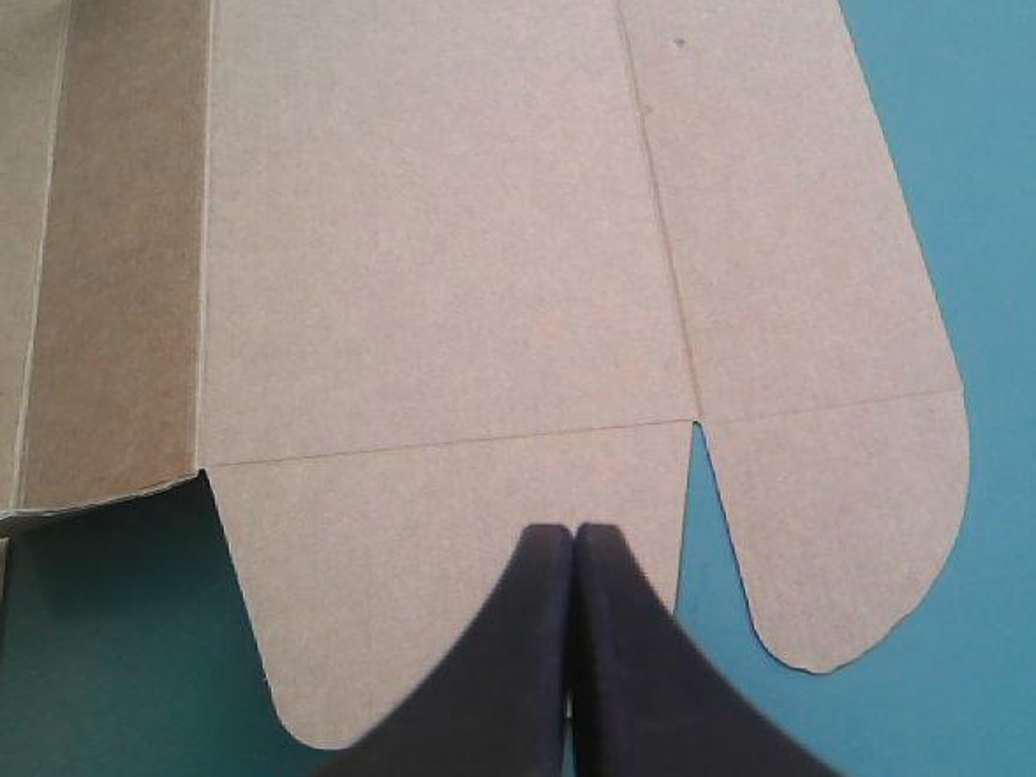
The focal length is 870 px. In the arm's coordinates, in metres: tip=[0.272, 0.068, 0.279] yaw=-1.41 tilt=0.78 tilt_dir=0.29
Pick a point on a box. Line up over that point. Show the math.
Box: at (460, 293)
Where the gripper would land: (626, 677)
Gap right in the image ≈ -0.065 m
Gap up in the image ≈ 0.143 m
Image right, in the arm's axes = (cos(yaw), sin(yaw)) = (cos(-1.41), sin(-1.41)) = (0.160, -0.987)
Image up, in the arm's axes = (-sin(yaw), cos(yaw)) = (0.987, 0.160)
Move = gap right · image right + gap up · image up = -0.065 · (0.160, -0.987) + 0.143 · (0.987, 0.160) = (0.131, 0.087) m
Target = tip + move = (0.272, 0.068) + (0.131, 0.087) = (0.403, 0.155) m
Length of the move = √(0.131² + 0.087²) = 0.157 m
Lined up to begin with (within 0.02 m)? 0.157 ≥ 0.02, so no
